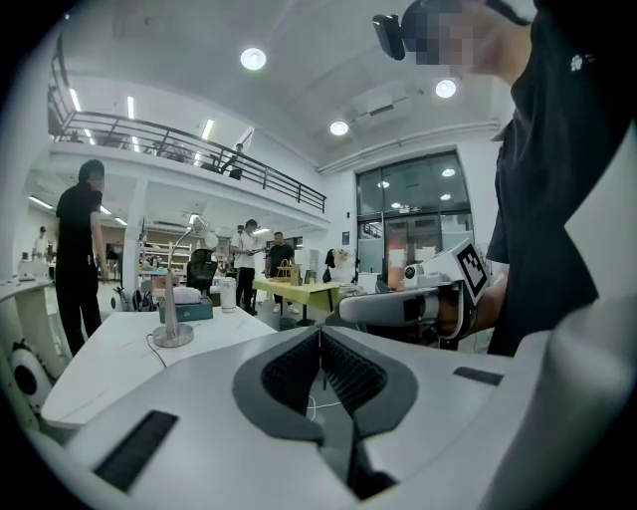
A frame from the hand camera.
<question>What distance is the surface at (227, 203) from the camera at?
1. 495 cm
2. 316 cm
3. 202 cm</question>
<answer>2. 316 cm</answer>
<question>What distance is the surface at (267, 155) from the camera at?
1. 200 cm
2. 385 cm</question>
<answer>2. 385 cm</answer>
<question>What distance is the surface at (336, 147) from the camera at?
1. 502 cm
2. 862 cm</question>
<answer>1. 502 cm</answer>
